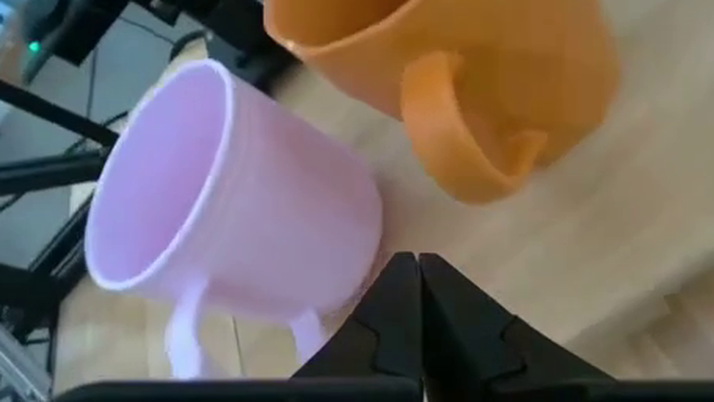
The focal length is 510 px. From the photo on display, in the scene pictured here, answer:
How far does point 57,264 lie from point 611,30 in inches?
21.98

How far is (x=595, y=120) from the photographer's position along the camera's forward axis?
17.3 cm

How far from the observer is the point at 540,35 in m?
0.13

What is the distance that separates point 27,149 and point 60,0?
367.5cm

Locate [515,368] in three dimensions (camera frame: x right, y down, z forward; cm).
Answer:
(1.9, 2.0, 6.1)

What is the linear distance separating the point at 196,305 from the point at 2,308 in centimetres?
46.2

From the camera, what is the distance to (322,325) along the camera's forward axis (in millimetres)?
215

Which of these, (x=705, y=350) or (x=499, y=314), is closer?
(x=499, y=314)

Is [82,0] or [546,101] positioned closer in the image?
[546,101]

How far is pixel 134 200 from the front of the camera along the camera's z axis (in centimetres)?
21.2

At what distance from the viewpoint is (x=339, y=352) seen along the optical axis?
0.213 feet

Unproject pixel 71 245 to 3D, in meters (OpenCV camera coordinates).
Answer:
(-0.295, 0.046, 0.539)

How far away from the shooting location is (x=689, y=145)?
0.16m

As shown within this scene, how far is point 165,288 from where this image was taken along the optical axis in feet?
0.53

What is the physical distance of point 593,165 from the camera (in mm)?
174

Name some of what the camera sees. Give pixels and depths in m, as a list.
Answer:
- orange mug (459,10): 0.118 m
- lilac mug (239,214): 0.161 m

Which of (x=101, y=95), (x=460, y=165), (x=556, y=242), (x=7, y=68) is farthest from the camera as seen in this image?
(x=7, y=68)

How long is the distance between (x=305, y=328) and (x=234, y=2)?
10.97 inches
